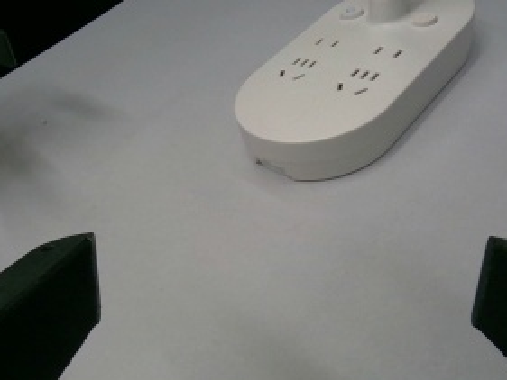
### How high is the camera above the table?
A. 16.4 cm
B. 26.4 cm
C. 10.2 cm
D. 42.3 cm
A

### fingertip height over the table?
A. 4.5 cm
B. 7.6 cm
B

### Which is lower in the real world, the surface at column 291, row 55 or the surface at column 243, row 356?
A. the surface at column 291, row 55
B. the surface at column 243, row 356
B

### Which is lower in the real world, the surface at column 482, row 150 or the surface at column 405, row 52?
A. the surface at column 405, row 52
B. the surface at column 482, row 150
B

